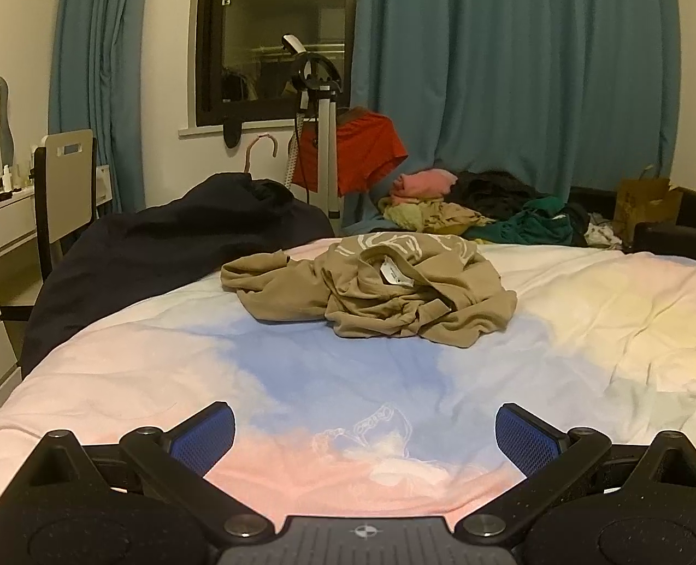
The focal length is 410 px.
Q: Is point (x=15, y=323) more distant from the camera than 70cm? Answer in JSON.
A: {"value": true}
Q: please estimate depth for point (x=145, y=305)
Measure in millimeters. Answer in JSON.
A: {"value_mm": 485}
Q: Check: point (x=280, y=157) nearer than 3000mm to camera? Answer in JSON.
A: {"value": true}
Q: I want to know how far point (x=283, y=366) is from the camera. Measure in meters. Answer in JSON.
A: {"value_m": 0.395}
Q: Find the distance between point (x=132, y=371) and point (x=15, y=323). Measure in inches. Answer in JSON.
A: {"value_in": 50.6}
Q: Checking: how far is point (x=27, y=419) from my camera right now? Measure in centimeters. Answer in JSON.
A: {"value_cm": 27.7}
